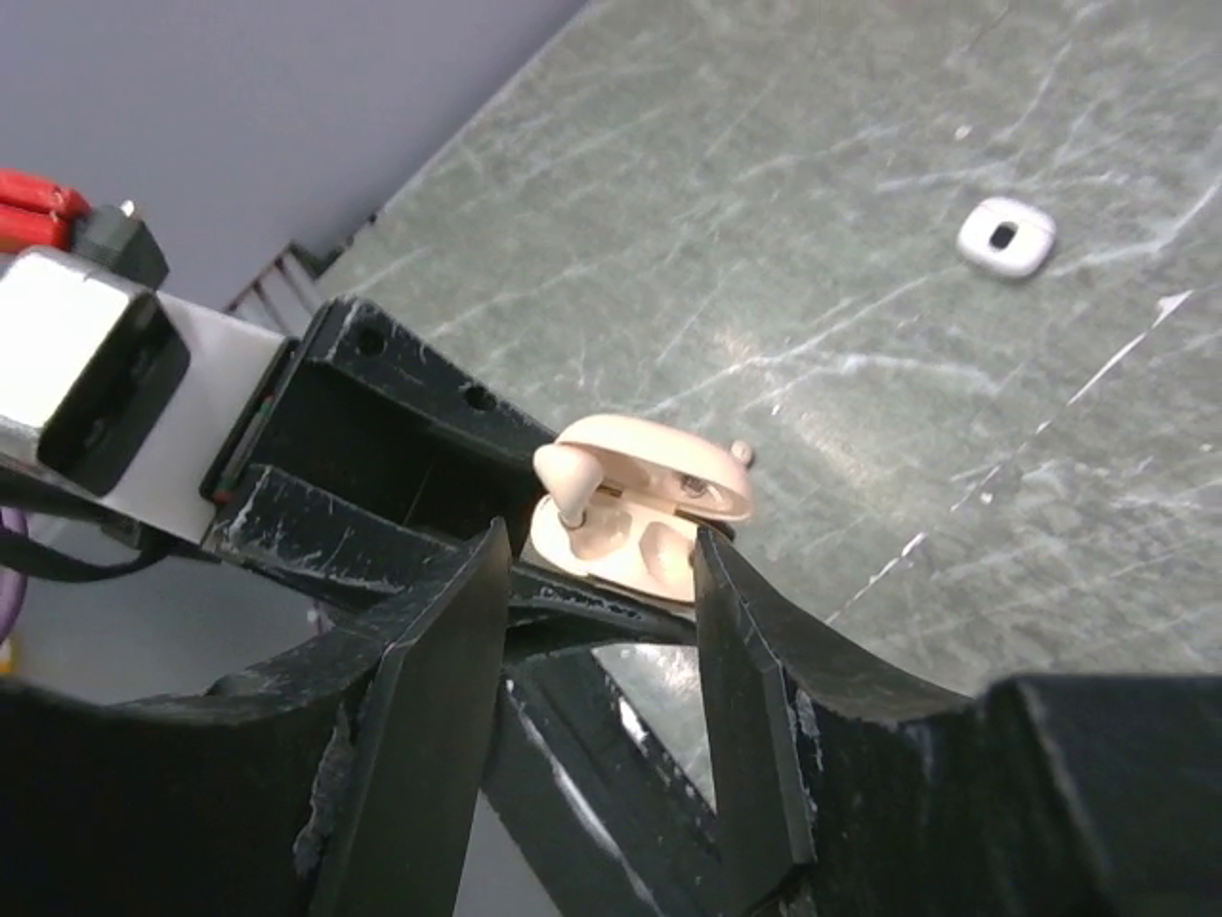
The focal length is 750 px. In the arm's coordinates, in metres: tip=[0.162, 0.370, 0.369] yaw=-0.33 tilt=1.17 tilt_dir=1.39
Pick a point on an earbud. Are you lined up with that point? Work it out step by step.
Earbud: pixel (569, 472)
Where the gripper would land if lowered straight down: (662, 572)
Offset right in the picture ≈ -0.017 m
Offset up in the picture ≈ 0.022 m
Picture right, in the arm's axes = (cos(yaw), sin(yaw)) = (cos(-0.33), sin(-0.33)) = (0.946, -0.324)
Picture up, in the arm's axes = (-sin(yaw), cos(yaw)) = (0.324, 0.946)
Move = offset right × picture right + offset up × picture up = -0.017 × (0.946, -0.324) + 0.022 × (0.324, 0.946) = (-0.009, 0.026) m
Goal = tip + move = (0.162, 0.370) + (-0.009, 0.026) = (0.153, 0.396) m
Distance to move = √((-0.009)² + 0.026²) = 0.028 m
Lined up (within 0.02 m)? 0.028 ≥ 0.02, so no
